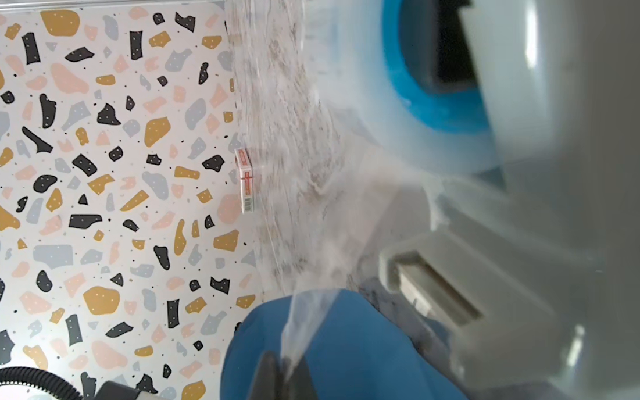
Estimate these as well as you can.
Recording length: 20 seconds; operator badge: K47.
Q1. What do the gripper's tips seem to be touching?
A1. A strip of clear, filmy material that looks like tape

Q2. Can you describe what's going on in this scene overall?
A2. A large, blurry pale grey tape dispenser with a roll on a blue core fills the right side, close to the camera. To the left is a white surface with a terrazzo pattern of black, mustard, pink and grey chips, with a small red and white item at its edge. A blue object sits at the bottom, behind the dark tips of the gripper.

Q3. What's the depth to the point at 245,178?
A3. 62.9 centimeters

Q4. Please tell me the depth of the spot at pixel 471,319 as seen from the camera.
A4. 8.4 centimeters

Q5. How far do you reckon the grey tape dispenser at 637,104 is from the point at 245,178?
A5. 59.6 centimeters

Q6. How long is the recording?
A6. 20 seconds

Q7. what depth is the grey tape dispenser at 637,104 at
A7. 5.7 centimeters

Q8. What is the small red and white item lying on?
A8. The speckled terrazzo-patterned surface, near its edge

